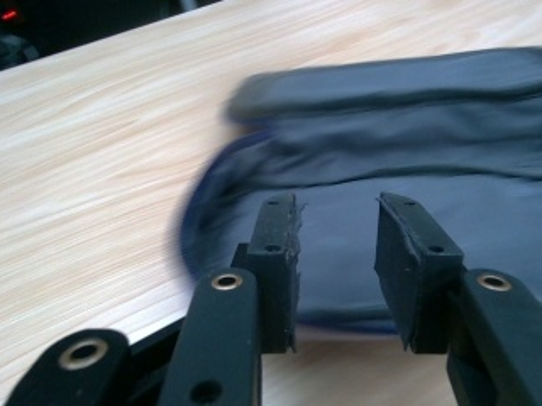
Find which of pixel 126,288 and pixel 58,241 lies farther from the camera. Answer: Pixel 58,241.
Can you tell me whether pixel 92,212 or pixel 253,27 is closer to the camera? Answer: Pixel 92,212.
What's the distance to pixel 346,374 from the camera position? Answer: 0.149 m.
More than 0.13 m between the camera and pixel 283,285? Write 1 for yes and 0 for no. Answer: 0
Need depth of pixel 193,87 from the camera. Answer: 0.311 m.
